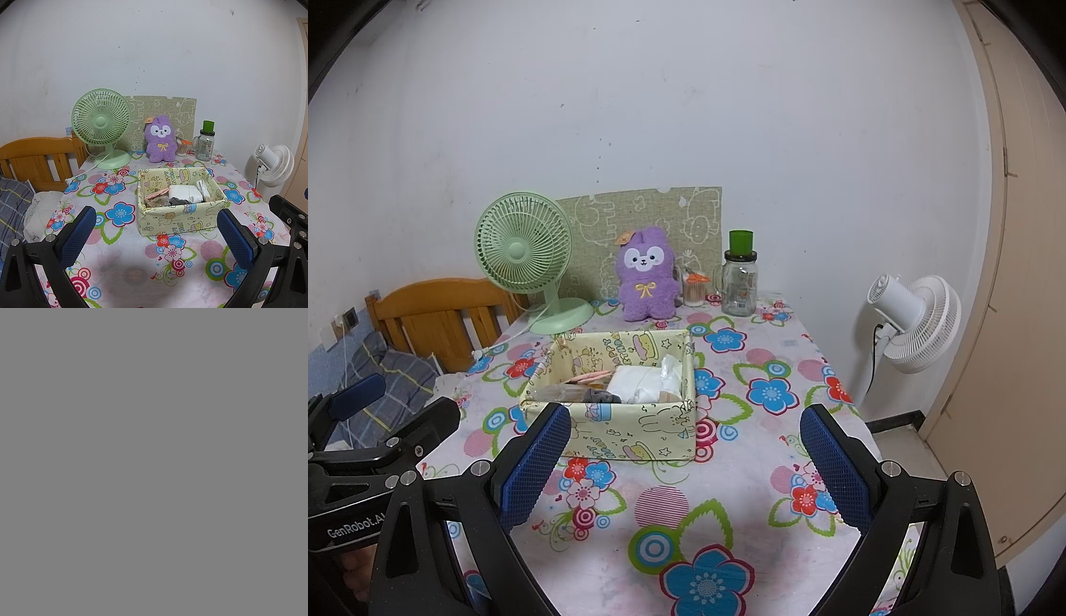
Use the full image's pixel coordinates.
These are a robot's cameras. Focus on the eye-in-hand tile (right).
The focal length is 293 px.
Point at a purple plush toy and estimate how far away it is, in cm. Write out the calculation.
Location: (646, 280)
Opposite edges: (619, 277), (672, 271)
Span in pixels = √((672 − 619)² + (277 − 271)²) = 53 px
Physical span ≈ 12.1 cm
Depth = focal length × physical span ÷ span in pixels = 293 × 12.1 ÷ 53 = 66.9 cm
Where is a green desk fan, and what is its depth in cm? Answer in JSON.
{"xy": [526, 256], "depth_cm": 48.9}
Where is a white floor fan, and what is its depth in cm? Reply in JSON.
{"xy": [910, 323], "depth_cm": 59.2}
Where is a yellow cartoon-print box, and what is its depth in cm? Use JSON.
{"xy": [635, 436], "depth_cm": 29.2}
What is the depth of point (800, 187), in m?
0.64
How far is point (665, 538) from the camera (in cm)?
23.2
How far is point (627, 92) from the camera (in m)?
0.52
